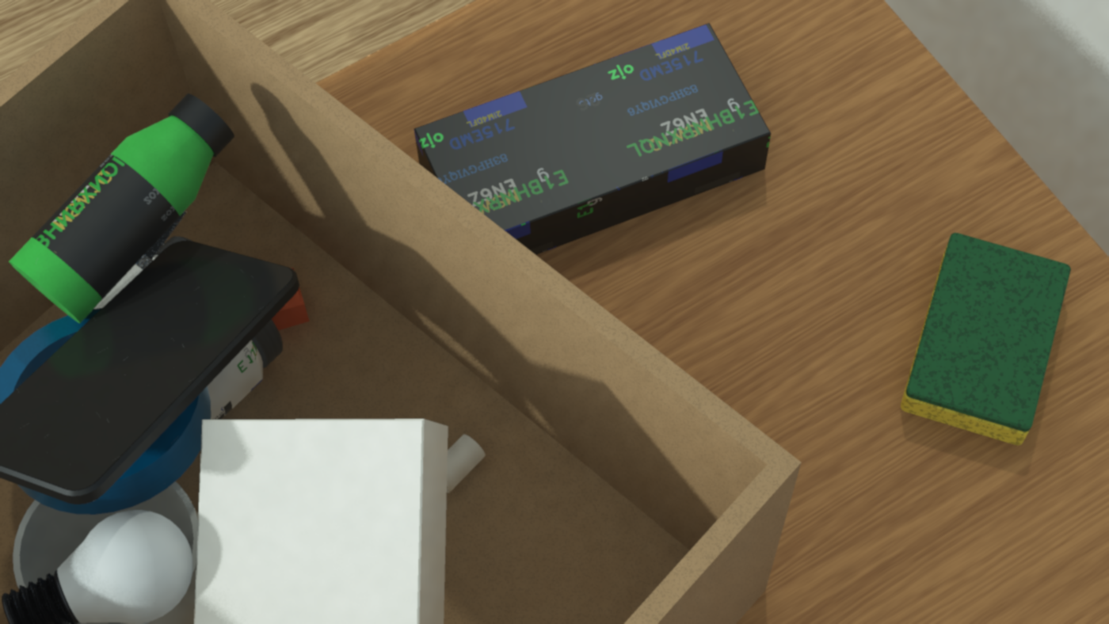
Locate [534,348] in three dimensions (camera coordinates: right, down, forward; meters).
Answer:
(-0.010, 0.018, 0.872)

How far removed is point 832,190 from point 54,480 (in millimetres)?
466

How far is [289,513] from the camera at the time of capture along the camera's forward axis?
0.79 metres

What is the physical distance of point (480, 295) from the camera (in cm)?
87.2

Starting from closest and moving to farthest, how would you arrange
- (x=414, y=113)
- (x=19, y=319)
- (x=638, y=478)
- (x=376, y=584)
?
(x=376, y=584), (x=638, y=478), (x=19, y=319), (x=414, y=113)

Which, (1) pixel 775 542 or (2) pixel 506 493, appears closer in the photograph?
(1) pixel 775 542

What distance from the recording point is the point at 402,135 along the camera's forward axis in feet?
3.42

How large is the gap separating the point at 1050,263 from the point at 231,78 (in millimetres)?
438

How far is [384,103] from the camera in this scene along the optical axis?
1052 millimetres

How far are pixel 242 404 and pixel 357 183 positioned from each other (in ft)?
0.51

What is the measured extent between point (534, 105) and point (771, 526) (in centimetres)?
30.4

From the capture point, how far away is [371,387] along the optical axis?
968 mm

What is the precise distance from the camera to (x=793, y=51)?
3.489 ft

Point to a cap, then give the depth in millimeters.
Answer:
(462, 460), 932 millimeters

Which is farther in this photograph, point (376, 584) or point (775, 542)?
point (775, 542)

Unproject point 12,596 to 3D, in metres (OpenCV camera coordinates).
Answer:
(-0.233, 0.123, 0.787)

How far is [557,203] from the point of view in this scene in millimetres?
975

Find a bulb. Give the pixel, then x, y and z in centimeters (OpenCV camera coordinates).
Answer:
(111,576), at (-18.8, 11.2, 77.5)

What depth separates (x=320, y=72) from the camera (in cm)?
193.0
